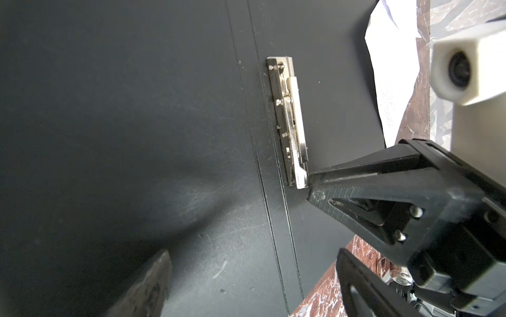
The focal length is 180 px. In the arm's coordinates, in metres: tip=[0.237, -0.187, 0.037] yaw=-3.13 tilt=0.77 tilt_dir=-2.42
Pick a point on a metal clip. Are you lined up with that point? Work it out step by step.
Metal clip: at (283, 86)
Where the gripper would land if lowered vertically: (224, 241)
Error right in the image ≈ 0.049 m
Error up in the image ≈ 0.104 m
Image right, in the arm's axes = (cos(yaw), sin(yaw)) = (cos(-3.13), sin(-3.13)) = (-1.000, -0.012)
Image up, in the arm's axes = (-sin(yaw), cos(yaw)) = (0.012, -1.000)
Move = error right × image right + error up × image up = 0.049 × (-1.000, -0.012) + 0.104 × (0.012, -1.000) = (-0.048, -0.105) m
Goal = tip + move = (0.237, -0.187) + (-0.048, -0.105) = (0.189, -0.292) m
Length of the move = √((-0.048)² + (-0.105)²) = 0.115 m
Lined up (within 0.02 m)? 0.115 ≥ 0.02, so no
